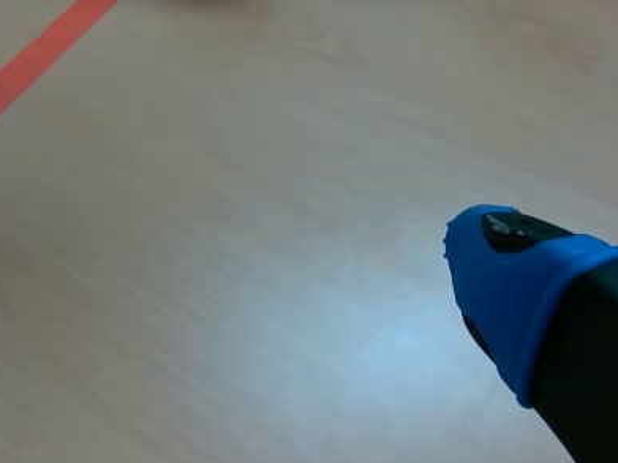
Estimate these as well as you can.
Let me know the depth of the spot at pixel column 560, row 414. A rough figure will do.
0.09 metres.
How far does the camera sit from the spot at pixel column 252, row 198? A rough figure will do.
0.34 metres.
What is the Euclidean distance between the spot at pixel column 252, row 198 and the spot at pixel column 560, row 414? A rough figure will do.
0.26 metres.
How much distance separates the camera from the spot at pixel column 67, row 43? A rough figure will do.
0.36 metres.
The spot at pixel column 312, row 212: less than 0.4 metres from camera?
Yep.
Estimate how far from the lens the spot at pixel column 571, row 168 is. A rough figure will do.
0.40 metres.
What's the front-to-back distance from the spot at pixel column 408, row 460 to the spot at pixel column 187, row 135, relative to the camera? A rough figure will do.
0.05 metres.
